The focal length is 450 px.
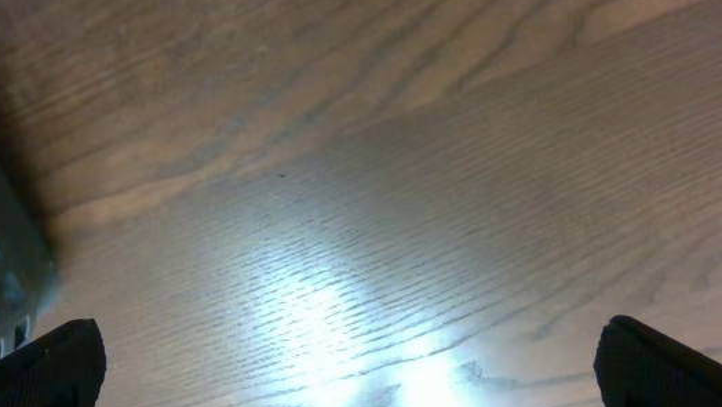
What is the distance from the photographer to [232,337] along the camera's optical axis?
31.7cm

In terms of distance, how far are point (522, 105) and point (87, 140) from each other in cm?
27.1

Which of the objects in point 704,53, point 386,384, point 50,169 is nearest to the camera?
point 704,53

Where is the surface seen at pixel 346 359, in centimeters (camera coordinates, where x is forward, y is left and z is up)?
(32.1, 1.0, -11.1)

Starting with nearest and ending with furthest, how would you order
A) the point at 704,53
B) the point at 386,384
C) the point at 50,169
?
the point at 704,53 < the point at 50,169 < the point at 386,384

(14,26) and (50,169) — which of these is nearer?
(14,26)

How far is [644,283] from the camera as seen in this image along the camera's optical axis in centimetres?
29.9

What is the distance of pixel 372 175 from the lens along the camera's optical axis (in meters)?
0.282

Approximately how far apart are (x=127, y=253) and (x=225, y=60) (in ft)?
0.482

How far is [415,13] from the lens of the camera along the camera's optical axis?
9.99 inches

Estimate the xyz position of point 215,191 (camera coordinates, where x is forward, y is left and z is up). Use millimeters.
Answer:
(287, 94, 8)

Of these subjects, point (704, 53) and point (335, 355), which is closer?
point (704, 53)

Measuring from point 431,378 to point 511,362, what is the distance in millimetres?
58

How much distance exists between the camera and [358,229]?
29.3cm

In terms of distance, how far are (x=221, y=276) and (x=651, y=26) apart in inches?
12.02

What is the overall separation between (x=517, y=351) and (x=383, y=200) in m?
0.145

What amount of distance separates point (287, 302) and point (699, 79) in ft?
0.952

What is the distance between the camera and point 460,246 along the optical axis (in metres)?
0.294

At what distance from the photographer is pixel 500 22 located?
25.4 cm

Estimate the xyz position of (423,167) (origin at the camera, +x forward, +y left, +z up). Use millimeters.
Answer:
(280, -39, 22)

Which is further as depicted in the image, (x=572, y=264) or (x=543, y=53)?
(x=572, y=264)

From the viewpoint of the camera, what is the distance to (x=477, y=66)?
26.2 centimetres

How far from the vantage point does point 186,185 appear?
11.26 inches
